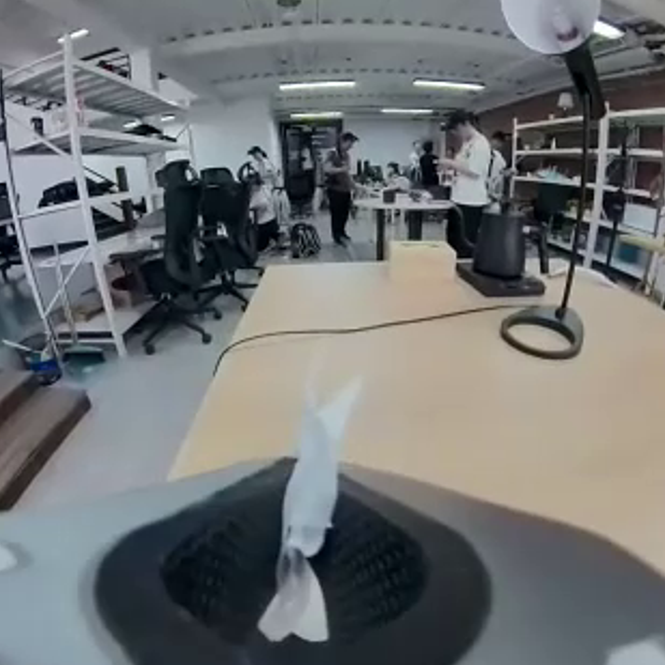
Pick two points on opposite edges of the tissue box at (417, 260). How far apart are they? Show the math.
Physical size ≈ 16.5 cm
Edges: (388, 260), (453, 260)
Size in pixels = 453 − 388 = 65 px
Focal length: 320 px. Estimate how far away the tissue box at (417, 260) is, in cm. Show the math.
Depth = focal length × physical size / size in pixels = 320 × 16.5 / 65 = 81.2 cm
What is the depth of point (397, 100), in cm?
489.0
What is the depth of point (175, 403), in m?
1.53
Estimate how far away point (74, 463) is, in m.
1.12
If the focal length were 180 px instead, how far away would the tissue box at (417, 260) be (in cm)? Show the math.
Depth = focal length × physical size / size in pixels = 180 × 16.5 / 65 = 45.7 cm
